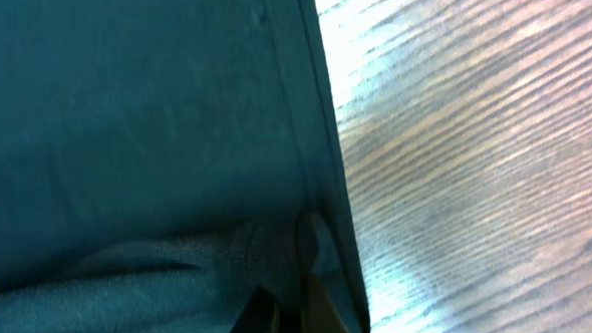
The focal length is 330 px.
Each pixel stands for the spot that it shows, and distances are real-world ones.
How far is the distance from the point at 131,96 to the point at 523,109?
191mm

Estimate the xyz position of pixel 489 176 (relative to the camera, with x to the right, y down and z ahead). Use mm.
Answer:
(91, 5, 155)

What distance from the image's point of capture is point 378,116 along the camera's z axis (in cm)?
16.0

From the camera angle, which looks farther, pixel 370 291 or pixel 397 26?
pixel 370 291

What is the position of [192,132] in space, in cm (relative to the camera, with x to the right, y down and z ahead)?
(-5.4, -1.8, 16.9)

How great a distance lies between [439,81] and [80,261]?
0.719 feet

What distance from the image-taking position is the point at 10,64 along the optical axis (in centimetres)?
17.5

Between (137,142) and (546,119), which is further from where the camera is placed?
(137,142)

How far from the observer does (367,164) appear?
6.46 inches

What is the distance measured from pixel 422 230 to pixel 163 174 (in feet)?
0.46

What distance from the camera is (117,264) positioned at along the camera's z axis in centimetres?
18.3

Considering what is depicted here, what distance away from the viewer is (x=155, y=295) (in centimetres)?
18.1

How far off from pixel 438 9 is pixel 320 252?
5.05 inches

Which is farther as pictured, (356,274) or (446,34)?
(356,274)

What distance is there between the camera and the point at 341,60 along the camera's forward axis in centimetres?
15.8

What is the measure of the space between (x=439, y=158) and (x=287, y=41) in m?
0.09

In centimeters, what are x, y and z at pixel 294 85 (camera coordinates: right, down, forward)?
(-0.1, -4.0, 16.0)

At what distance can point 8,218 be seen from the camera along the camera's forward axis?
0.19 meters

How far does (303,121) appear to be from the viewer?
162 millimetres

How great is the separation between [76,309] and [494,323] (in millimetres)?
234

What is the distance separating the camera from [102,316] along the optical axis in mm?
188
